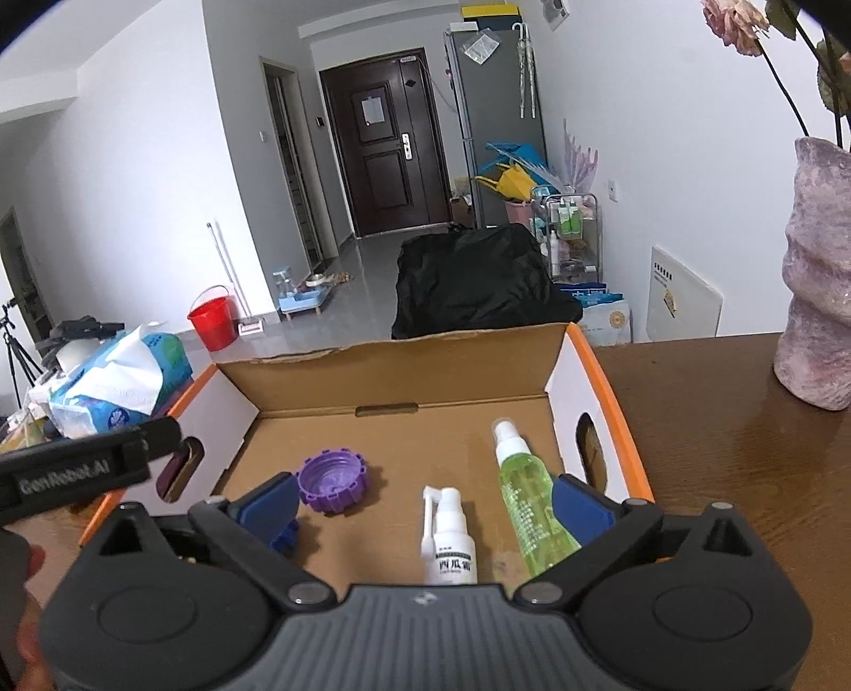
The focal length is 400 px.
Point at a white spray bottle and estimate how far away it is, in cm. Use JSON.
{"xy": [447, 550], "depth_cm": 19.6}
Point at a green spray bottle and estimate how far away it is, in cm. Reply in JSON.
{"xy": [545, 540], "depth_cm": 19.1}
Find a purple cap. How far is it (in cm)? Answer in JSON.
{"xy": [332, 481], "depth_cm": 26.7}
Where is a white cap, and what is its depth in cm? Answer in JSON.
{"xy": [509, 442], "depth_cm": 26.1}
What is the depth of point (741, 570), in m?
0.050
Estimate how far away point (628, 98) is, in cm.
95.5
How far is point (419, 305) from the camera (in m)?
1.264
